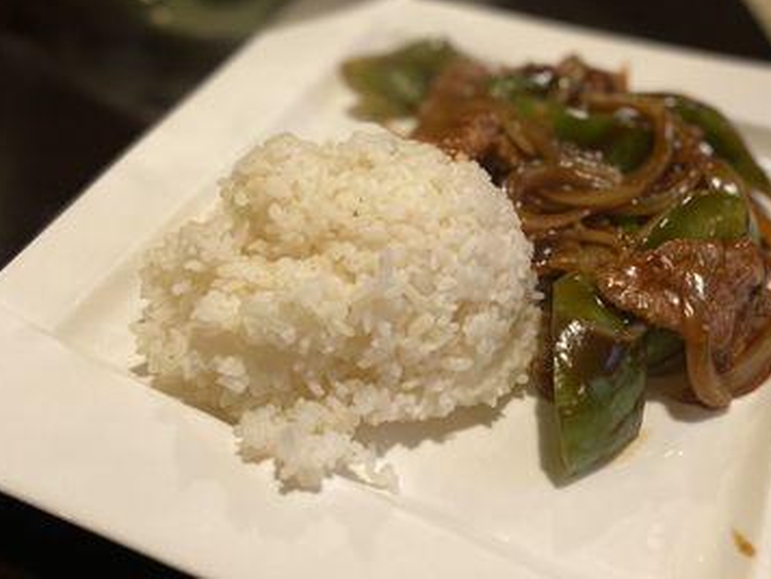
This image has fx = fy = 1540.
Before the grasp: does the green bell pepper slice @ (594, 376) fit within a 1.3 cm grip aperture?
Nope.
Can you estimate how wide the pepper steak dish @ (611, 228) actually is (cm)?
Approximately 10.2 cm.
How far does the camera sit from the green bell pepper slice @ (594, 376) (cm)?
Approximately 46.3 cm.
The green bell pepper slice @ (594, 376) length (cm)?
Approximately 5.6 cm.
